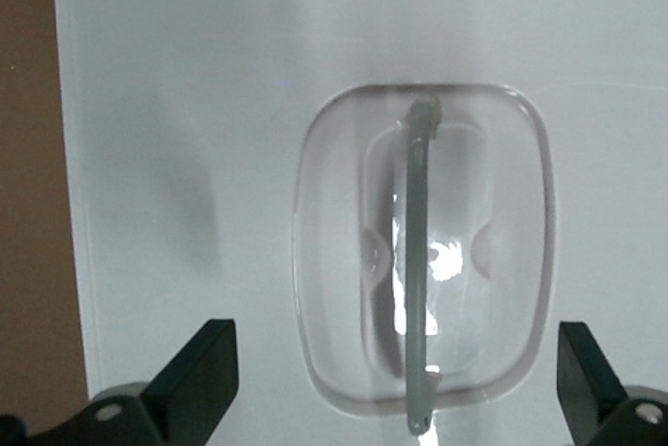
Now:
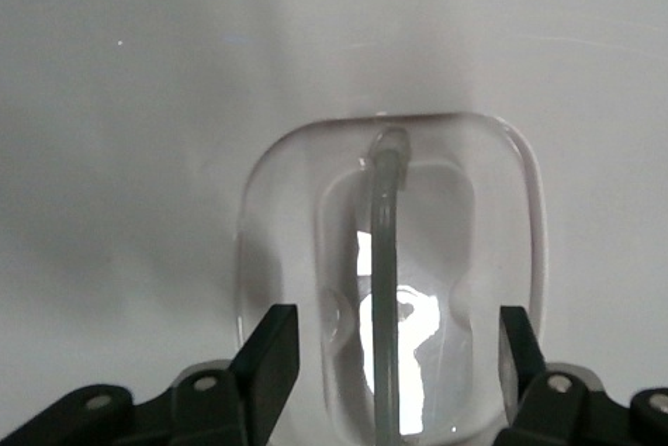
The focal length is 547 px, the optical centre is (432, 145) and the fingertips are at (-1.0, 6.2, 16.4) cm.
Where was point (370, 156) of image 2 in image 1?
[407, 120]
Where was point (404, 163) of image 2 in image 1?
[435, 126]
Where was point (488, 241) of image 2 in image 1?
[507, 199]
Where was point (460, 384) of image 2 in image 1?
[479, 328]
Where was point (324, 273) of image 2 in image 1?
[365, 216]
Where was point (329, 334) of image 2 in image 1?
[369, 270]
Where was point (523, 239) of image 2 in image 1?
[537, 202]
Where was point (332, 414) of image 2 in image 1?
[367, 344]
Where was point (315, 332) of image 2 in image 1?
[356, 269]
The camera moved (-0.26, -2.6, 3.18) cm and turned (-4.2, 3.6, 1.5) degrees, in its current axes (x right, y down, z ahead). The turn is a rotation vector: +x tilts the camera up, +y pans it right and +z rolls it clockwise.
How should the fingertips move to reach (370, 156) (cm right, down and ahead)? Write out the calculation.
Match in image 1: (407, 120)
Lens distortion: small
With the camera's turn undone = (407, 120) rotated by (4.2, -3.6, -1.5) degrees = (371, 81)
Disparity in y = 81 - 156 = -75 px
Pixels from centre = 81 - 145 = -64 px
Depth = (focal length * move down - pixels from centre * move ahead) / disparity = (547 * (-2.6) - (-64) * 3.18) / (-75) = (-1422.2 - (-203.52)) / (-75) = -1218.68 / (-75) = 16.2 cm
Right of the camera = (x - centre x) * depth / focal length = (370 - 432) * 16.2 / 547 = -1.8 cm
Down from the camera = (y - centre y) * depth / focal length = (156 - 145) * 16.2 / 547 = 0.3 cm
From the fingertips = (right, down, depth) - fingertips = (-1.8, 0.3, 16.2) - (-1.0, 6.2, 16.4) = (-0.8, -5.9, -0.2) cm
Between the fingers? no
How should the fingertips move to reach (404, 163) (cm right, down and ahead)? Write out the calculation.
Match in image 1: (435, 126)
Lens distortion: small
With the camera's turn undone = (435, 126) rotated by (4.2, -3.6, -1.5) degrees = (399, 86)
Disparity in y = 86 - 163 = -77 px
Pixels from centre = 86 - 145 = -59 px
Depth = (focal length * move down - pixels from centre * move ahead) / disparity = (547 * (-2.6) - (-59) * 3.18) / (-77) = (-1422.2 - (-187.62)) / (-77) = -1234.58 / (-77) = 16.0 cm
Right of the camera = (x - centre x) * depth / focal length = (404 - 432) * 16.0 / 547 = -0.8 cm
Down from the camera = (y - centre y) * depth / focal length = (163 - 145) * 16.0 / 547 = 0.5 cm
From the fingertips = (right, down, depth) - fingertips = (-0.8, 0.5, 16.0) - (-1.0, 6.2, 16.4) = (0.2, -5.7, -0.4) cm
Between the fingers? no
